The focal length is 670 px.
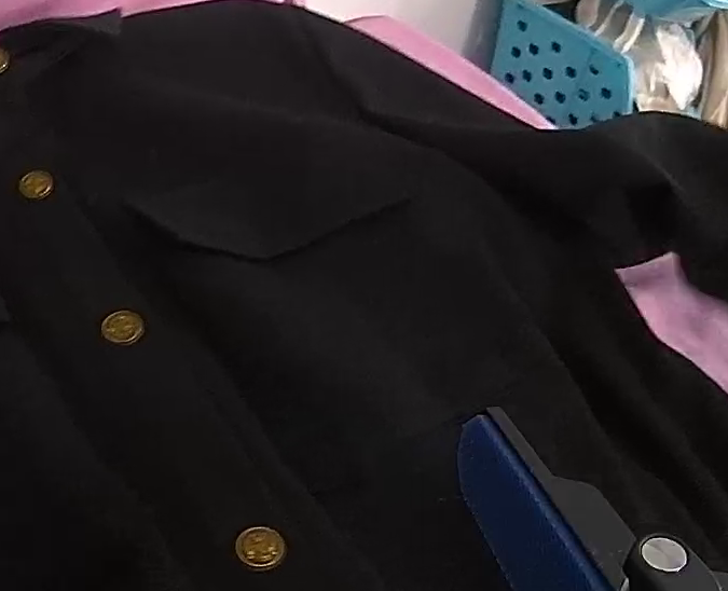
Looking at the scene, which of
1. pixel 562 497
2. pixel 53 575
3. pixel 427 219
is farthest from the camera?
pixel 427 219

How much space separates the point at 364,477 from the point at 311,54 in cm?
23.2

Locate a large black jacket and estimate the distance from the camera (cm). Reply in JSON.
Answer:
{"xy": [207, 297], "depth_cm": 22.6}

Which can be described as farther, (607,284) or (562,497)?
(607,284)

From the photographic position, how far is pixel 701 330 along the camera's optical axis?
1.077 feet

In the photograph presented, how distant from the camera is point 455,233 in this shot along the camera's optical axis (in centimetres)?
27.6

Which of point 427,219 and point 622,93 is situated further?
point 622,93

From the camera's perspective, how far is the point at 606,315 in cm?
28.5

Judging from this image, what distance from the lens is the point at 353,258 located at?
252mm

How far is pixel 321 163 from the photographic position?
27.4 centimetres

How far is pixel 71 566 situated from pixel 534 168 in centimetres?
25.4

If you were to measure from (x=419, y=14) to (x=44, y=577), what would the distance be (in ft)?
2.351

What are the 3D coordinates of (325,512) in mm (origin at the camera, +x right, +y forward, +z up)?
(-10, 202, -68)

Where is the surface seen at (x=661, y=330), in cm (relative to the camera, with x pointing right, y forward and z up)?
(15.5, 31.9, -2.0)

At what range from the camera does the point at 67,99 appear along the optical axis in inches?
10.64

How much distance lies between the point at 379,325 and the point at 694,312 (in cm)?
19.9

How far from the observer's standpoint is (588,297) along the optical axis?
290mm

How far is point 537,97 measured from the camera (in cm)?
83.8
